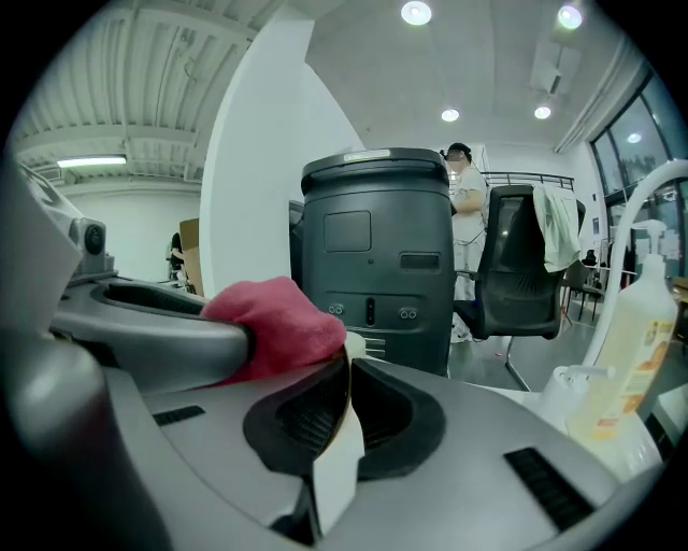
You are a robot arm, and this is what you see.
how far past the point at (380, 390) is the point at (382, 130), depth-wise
About 404.0 cm.

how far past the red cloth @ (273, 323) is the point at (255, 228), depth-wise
About 34.0 cm.

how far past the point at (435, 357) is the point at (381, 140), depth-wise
About 373.8 cm.

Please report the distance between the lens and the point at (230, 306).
About 7.2 cm.

